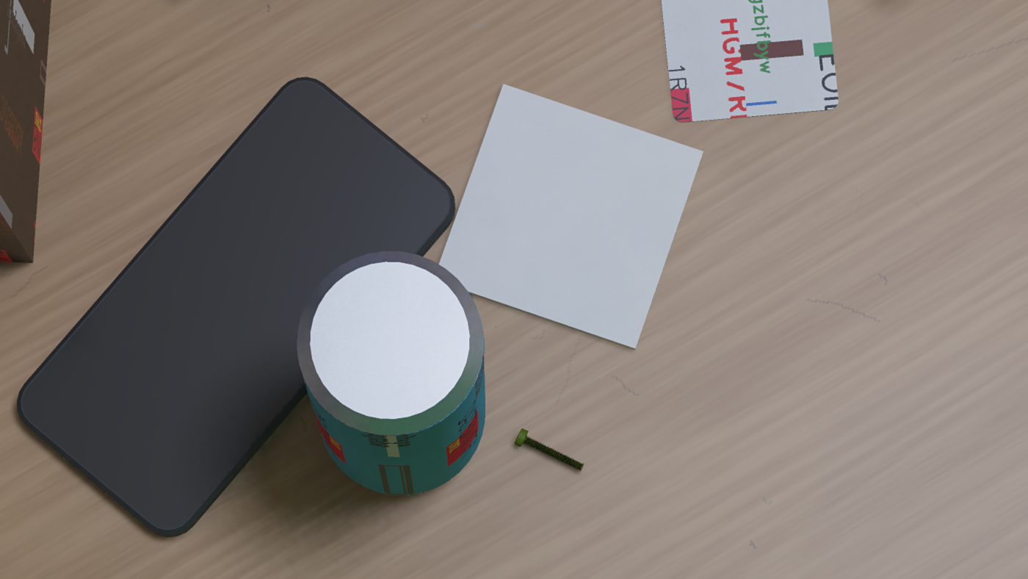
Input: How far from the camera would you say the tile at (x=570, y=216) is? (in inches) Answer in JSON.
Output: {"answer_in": 45.2}
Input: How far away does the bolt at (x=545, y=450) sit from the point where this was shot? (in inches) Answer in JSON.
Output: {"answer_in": 44.6}
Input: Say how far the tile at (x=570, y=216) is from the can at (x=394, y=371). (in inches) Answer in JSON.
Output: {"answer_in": 6.3}
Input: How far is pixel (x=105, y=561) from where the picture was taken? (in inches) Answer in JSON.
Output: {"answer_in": 44.5}
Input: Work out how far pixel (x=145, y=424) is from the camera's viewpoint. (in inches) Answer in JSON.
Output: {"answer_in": 44.5}
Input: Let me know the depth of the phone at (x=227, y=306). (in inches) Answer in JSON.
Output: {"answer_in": 44.8}
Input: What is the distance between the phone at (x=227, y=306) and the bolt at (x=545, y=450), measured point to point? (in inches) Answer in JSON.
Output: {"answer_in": 4.4}
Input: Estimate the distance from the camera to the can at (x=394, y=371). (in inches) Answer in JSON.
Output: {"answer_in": 39.6}
